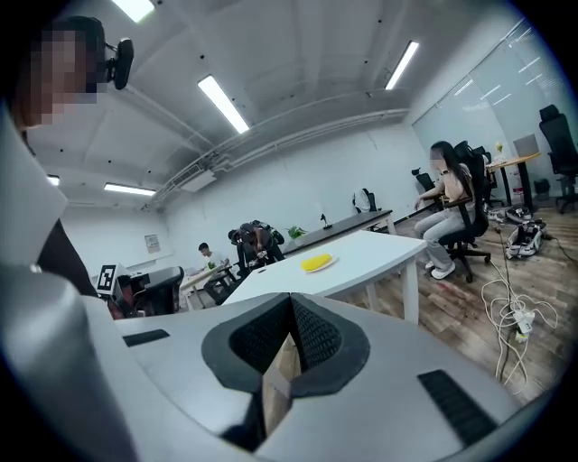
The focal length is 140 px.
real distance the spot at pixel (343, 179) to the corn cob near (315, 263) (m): 3.11
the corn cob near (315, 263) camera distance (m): 0.64
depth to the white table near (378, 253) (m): 0.51
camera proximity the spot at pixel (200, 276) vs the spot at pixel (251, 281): spot at pixel (251, 281)
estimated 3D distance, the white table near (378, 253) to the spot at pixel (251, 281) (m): 0.72
